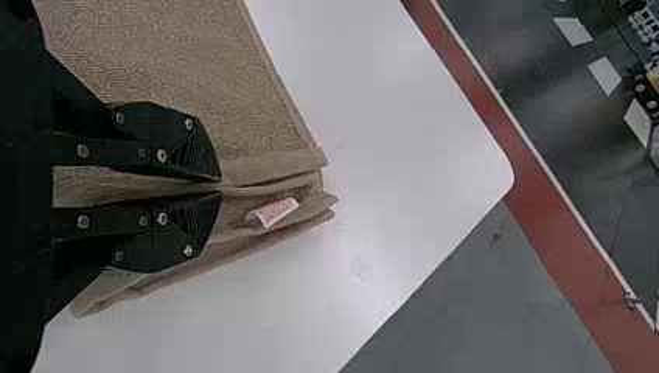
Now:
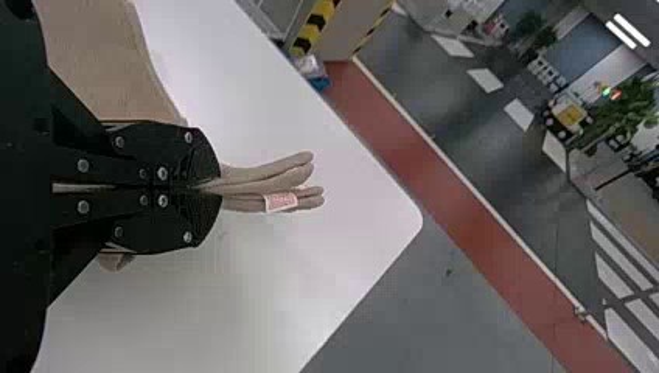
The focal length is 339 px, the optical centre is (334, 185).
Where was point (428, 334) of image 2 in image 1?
[464, 293]
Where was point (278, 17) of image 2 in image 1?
out of view
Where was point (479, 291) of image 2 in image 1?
[524, 259]
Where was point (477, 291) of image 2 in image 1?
[523, 259]
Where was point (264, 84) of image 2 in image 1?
out of view
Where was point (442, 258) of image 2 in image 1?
[490, 220]
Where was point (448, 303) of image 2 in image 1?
[490, 266]
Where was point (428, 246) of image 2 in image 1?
hidden
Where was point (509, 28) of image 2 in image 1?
out of view
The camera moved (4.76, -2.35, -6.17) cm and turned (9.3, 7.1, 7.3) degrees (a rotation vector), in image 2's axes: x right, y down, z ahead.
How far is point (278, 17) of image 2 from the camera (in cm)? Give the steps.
Same point in image 1: out of view, so can't triangulate
Depth ≈ 236.3 cm
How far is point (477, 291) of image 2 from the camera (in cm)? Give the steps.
Same point in image 1: (523, 259)
Lens distortion: small
With the camera's turn undone = (523, 259) rotated by (-9.3, -7.1, -7.3) degrees = (489, 291)
Parallax in x = 489 - 477 = 12 px
Pixels from centre = 489 - 334 = 155 px
Depth = (focal length * move right - pixels from centre * move ahead) / parallax = (339 * 4.76 - 155 * (-6.17)) / 12 = (1613.64 - (-956.35)) / 12 = 2569.99 / 12 = 214.2 cm
